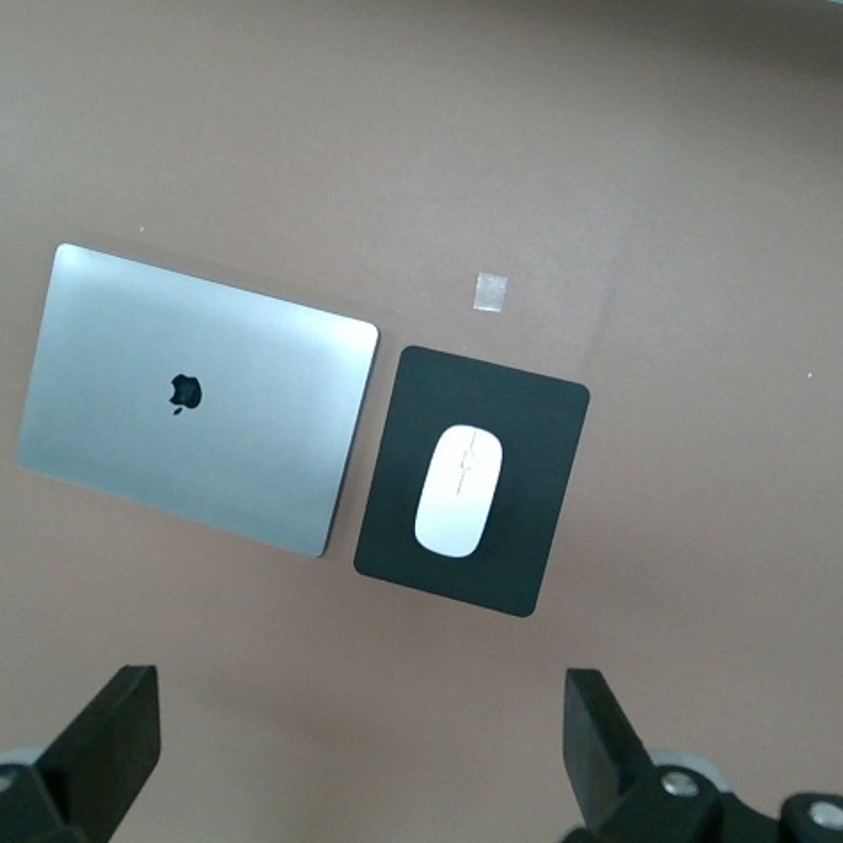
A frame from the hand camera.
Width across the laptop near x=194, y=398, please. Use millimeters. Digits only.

208

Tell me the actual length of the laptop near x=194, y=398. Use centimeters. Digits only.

30.5

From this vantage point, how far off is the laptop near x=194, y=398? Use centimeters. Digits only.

60.9

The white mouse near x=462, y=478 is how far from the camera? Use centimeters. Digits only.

58.9

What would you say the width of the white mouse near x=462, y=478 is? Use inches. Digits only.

2.3

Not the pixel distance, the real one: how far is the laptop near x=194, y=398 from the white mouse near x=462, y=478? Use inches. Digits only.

9.7

